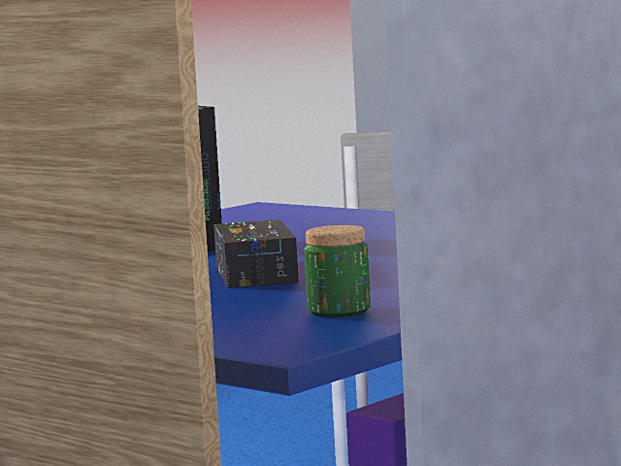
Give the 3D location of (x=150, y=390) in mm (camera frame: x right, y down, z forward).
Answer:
(-152, 150, 1653)

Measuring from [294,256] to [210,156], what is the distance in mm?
328

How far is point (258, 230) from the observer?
2227 mm

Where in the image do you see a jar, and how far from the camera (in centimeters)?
(337,271), 191.9 centimeters

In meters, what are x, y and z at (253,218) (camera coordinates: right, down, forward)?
(-0.090, -0.022, 2.741)

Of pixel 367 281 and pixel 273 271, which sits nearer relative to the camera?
pixel 367 281

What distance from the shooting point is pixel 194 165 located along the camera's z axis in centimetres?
158.3

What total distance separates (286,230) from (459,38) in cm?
66.6

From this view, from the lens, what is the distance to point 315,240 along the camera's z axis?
1.925 metres

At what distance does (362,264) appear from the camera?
1932 millimetres

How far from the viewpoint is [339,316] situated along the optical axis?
6.333 ft

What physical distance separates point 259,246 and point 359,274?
250mm

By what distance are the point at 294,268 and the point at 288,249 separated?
26 mm

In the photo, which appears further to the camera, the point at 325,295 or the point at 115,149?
the point at 325,295

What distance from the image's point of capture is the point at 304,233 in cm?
256.1

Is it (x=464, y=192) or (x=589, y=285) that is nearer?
(x=464, y=192)

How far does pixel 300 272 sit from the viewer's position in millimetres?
2235

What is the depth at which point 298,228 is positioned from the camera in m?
2.612
